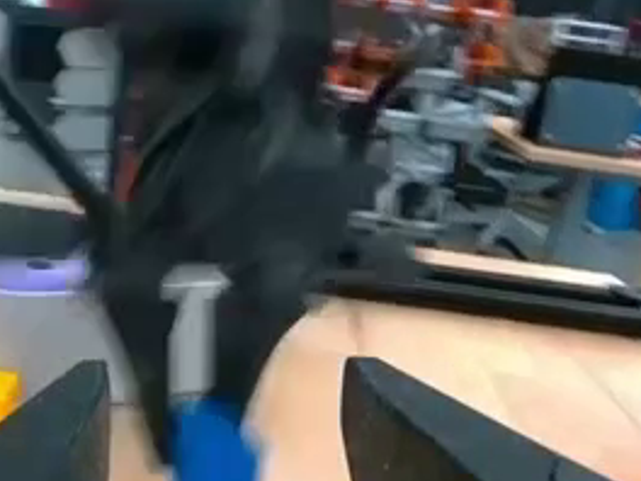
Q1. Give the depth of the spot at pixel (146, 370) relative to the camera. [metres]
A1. 0.290 metres

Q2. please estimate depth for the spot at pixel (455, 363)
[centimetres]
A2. 63.3 centimetres

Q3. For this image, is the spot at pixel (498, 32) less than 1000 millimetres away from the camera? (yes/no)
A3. no

